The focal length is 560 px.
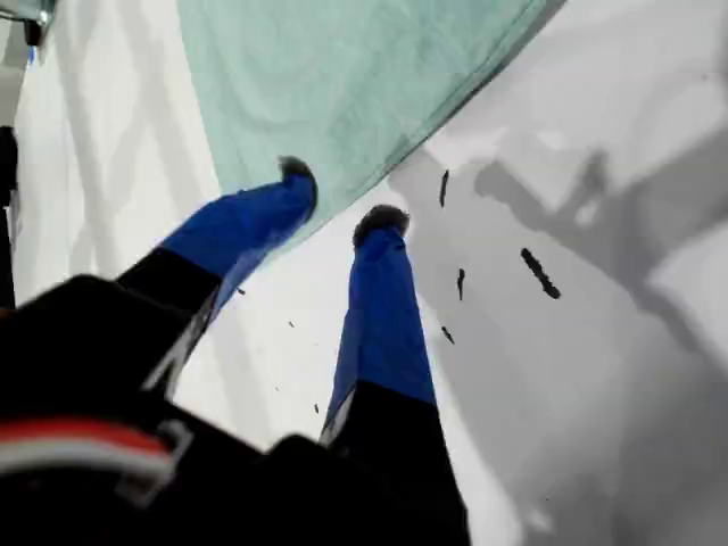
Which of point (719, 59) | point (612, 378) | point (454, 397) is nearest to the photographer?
point (719, 59)

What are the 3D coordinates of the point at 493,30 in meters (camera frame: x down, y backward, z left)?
(-0.070, -0.161, -0.038)

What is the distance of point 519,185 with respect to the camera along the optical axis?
16.2cm

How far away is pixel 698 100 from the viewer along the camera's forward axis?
0.419ft

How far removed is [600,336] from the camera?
0.150 meters

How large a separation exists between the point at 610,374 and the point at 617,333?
11mm

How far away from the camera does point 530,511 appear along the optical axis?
17.3cm

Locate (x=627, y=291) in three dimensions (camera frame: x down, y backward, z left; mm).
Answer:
(5, -143, -68)

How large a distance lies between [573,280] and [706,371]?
3.8 cm

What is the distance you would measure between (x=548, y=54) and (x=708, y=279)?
0.071 metres

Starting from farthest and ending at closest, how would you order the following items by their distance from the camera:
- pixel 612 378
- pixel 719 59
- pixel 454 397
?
pixel 454 397 > pixel 612 378 > pixel 719 59

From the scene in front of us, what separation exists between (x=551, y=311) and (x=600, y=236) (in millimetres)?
26

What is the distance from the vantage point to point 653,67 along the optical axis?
13.4 centimetres

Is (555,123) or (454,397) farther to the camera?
(454,397)

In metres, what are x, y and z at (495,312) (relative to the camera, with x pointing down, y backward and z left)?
(0.012, -0.173, -0.042)

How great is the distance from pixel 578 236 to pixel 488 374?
5.3 cm

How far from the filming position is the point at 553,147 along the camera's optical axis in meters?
0.154

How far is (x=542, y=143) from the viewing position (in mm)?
156

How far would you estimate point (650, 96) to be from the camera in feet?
0.444

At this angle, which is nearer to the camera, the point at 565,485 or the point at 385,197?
the point at 565,485

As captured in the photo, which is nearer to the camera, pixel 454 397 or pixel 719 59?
pixel 719 59

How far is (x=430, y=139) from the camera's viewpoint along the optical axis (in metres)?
0.185

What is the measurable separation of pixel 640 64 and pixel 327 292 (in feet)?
0.457
